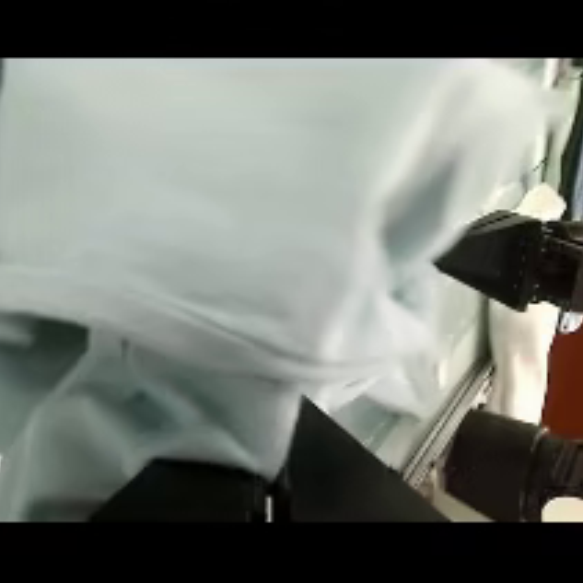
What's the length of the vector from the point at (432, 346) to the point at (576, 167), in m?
~0.397 meters

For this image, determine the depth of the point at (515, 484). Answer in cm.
~59.1 centimeters

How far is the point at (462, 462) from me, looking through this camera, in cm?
~62.3 centimeters

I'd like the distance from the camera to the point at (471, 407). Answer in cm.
~67.6 centimeters

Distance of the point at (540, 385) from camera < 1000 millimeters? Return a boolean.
true

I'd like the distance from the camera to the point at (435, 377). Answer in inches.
~23.7 inches

